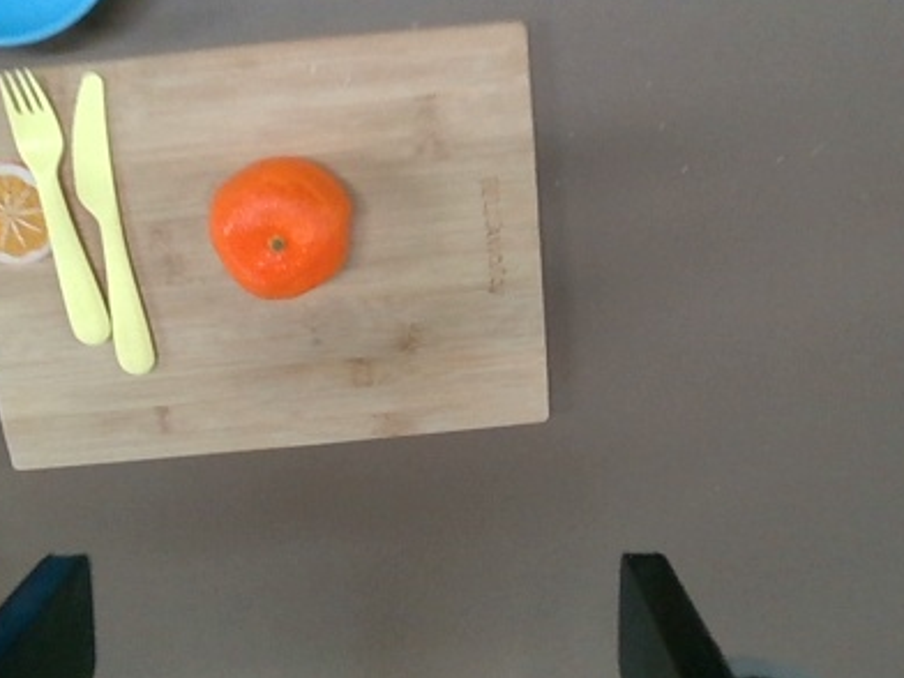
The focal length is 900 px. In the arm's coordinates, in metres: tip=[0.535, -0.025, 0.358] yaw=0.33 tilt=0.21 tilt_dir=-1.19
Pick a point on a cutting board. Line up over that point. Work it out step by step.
Cutting board: pixel (425, 340)
Spot straight below the gripper: (388, 163)
Gap right in the picture ≈ 0.019 m
Gap up in the picture ≈ -0.106 m
Picture right, in the arm's axes = (cos(yaw), sin(yaw)) = (cos(0.33), sin(0.33)) = (0.946, 0.324)
Picture up, in the arm's axes = (-sin(yaw), cos(yaw)) = (-0.324, 0.946)
Move = gap right × picture right + gap up × picture up = 0.019 × (0.946, 0.324) + (-0.106) × (-0.324, 0.946) = (0.052, -0.094) m
Target = tip + move = (0.535, -0.025) + (0.052, -0.094) = (0.587, -0.119) m
Distance to move = √(0.052² + (-0.094)²) = 0.107 m
Lined up before moving (within 0.02 m)? 0.107 ≥ 0.02, so no
